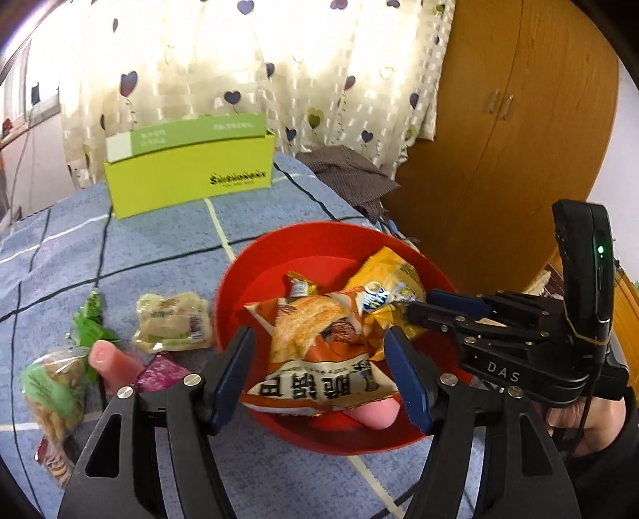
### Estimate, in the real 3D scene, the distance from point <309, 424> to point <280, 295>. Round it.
13 cm.

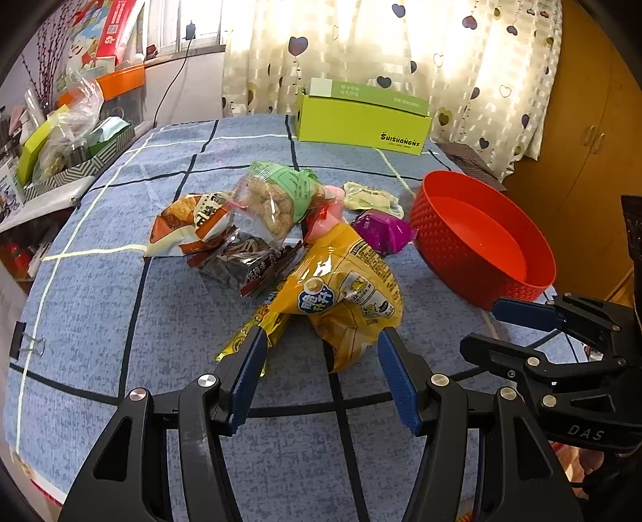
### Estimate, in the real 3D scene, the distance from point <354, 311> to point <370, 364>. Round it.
5 cm.

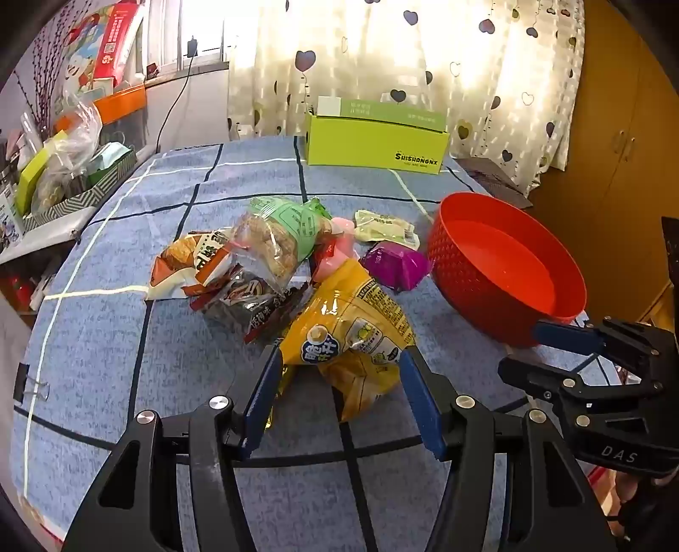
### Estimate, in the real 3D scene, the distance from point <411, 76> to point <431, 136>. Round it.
35 cm.

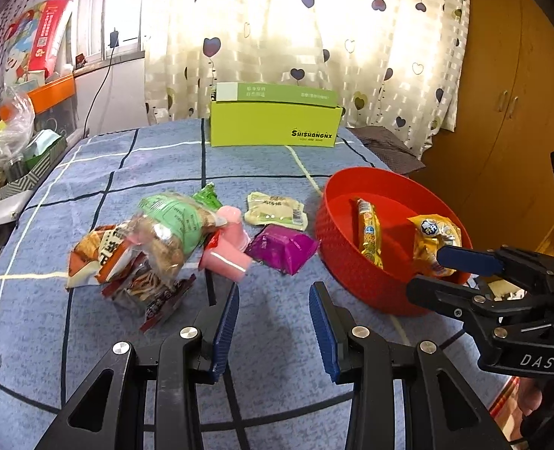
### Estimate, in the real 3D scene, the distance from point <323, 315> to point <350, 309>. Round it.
14 cm.

